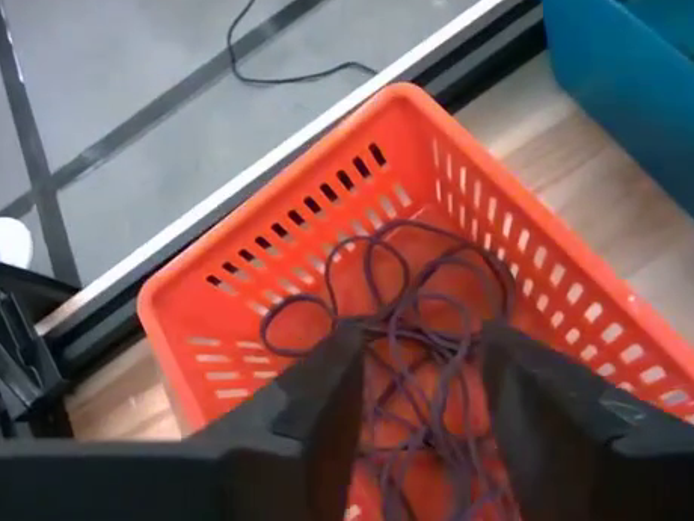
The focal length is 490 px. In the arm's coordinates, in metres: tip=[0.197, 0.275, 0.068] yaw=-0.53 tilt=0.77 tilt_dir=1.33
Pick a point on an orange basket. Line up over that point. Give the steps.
Orange basket: at (399, 165)
Spot straight below the gripper: (459, 377)
Gap right in the picture ≈ -0.013 m
Gap up in the picture ≈ 0.070 m
Picture right, in the arm's axes = (cos(yaw), sin(yaw)) = (cos(-0.53), sin(-0.53)) = (0.863, -0.506)
Picture up, in the arm's axes = (-sin(yaw), cos(yaw)) = (0.506, 0.863)
Move = gap right × picture right + gap up × picture up = -0.013 × (0.863, -0.506) + 0.070 × (0.506, 0.863) = (0.024, 0.067) m
New position = tip + move = (0.197, 0.275) + (0.024, 0.067) = (0.221, 0.342) m
Distance to move = √(0.024² + 0.067²) = 0.071 m
Lined up before moving (within 0.02 m)? 0.071 ≥ 0.02, so no
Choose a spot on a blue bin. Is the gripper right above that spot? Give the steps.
Blue bin: at (631, 27)
Spot straight below the gripper: (459, 377)
Gap right in the picture ≈ 0.060 m
Gap up in the picture ≈ 0.083 m
Picture right, in the arm's axes = (cos(yaw), sin(yaw)) = (cos(-0.53), sin(-0.53)) = (0.863, -0.506)
Picture up, in the arm's axes = (-sin(yaw), cos(yaw)) = (0.506, 0.863)
Move = gap right × picture right + gap up × picture up = 0.060 × (0.863, -0.506) + 0.083 × (0.506, 0.863) = (0.094, 0.041) m
New position = tip + move = (0.197, 0.275) + (0.094, 0.041) = (0.291, 0.316) m
Distance to move = √(0.094² + 0.041²) = 0.103 m
Lined up (within 0.02 m)? 0.103 ≥ 0.02, so no
